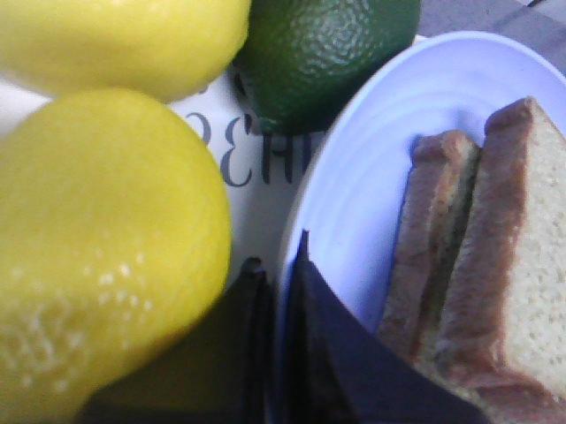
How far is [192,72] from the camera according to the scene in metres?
0.125

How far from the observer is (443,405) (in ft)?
0.196

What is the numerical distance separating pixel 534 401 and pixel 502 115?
108 mm

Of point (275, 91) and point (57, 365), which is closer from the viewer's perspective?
point (57, 365)

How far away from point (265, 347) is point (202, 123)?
0.095m

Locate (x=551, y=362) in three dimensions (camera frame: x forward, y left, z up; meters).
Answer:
(0.129, -0.079, -0.051)

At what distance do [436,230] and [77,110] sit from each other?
132mm

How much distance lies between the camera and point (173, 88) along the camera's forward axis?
13.0cm

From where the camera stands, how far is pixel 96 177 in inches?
3.49

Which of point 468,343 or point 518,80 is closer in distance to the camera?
point 468,343

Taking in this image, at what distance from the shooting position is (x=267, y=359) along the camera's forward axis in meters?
0.105

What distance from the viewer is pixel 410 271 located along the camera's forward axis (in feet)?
0.554

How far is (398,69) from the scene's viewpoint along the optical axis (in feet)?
0.506

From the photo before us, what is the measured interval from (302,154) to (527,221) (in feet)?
0.296

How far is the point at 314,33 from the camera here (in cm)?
14.4

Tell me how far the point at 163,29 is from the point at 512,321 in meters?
0.125

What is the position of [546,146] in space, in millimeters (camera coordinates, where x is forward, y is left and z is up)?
(170, -102, 18)

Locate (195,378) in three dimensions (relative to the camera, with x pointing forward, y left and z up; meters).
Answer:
(0.064, 0.013, -0.027)

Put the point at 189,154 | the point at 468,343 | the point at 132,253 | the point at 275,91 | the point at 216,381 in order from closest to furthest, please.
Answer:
the point at 216,381 < the point at 132,253 < the point at 189,154 < the point at 468,343 < the point at 275,91

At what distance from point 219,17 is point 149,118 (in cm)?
3.7

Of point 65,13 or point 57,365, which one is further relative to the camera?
point 65,13

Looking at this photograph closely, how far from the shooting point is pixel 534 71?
191mm

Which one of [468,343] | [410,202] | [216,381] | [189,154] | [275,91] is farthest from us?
[410,202]
